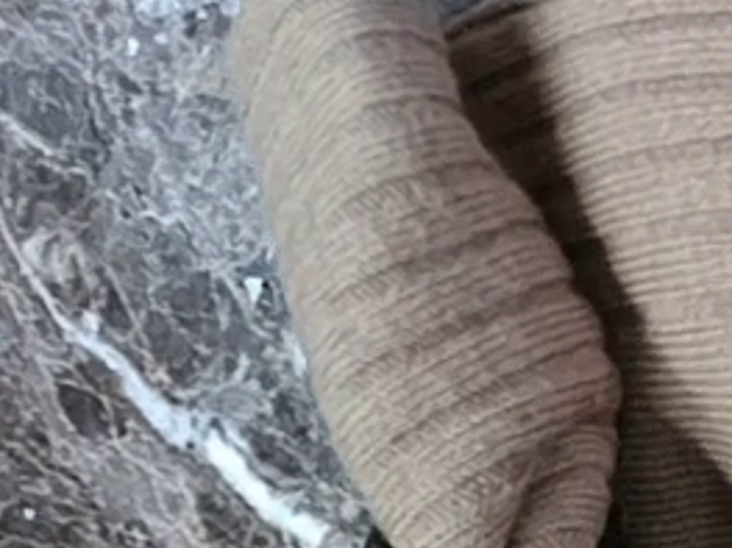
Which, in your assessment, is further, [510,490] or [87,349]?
[87,349]

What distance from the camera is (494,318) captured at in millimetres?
75

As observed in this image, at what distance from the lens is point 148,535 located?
0.473 ft

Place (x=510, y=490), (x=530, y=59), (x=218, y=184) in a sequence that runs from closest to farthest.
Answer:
(x=510, y=490)
(x=530, y=59)
(x=218, y=184)

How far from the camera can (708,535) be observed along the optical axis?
78 mm

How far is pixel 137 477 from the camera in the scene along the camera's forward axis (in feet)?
0.478

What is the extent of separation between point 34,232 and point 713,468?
126 millimetres

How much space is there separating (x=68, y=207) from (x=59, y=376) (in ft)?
0.094

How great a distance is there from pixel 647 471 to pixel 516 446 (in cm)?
1.7

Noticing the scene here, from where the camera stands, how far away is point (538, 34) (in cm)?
9.1

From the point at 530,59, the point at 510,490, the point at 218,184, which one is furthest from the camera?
the point at 218,184

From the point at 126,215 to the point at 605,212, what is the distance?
0.087 metres

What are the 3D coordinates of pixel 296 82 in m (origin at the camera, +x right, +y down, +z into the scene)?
(-0.007, -0.018, 0.087)

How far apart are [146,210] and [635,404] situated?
8.8 cm

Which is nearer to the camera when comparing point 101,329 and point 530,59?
point 530,59

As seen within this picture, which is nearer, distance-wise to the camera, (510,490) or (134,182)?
(510,490)

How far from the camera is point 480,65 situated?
95 mm

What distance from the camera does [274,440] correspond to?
12.8cm

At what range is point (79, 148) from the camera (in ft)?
0.511

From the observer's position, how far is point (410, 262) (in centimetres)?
7.6

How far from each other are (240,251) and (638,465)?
0.225ft

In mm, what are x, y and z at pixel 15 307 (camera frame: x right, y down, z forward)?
(-64, 7, 167)

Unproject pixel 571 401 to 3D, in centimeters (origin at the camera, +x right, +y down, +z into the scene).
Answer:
(1.6, 1.0, 7.5)
